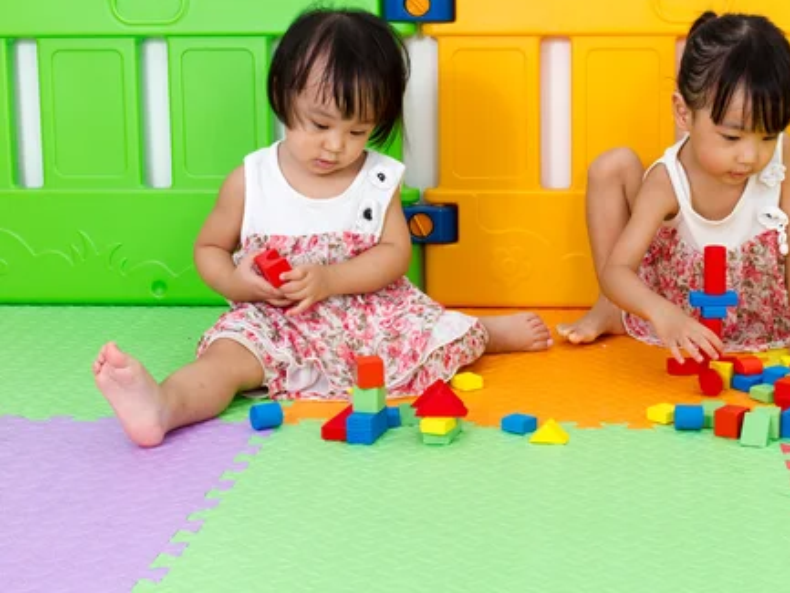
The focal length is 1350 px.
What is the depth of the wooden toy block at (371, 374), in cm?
133.5
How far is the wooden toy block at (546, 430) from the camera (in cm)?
131.1
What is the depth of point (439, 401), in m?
1.330
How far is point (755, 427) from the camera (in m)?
1.309
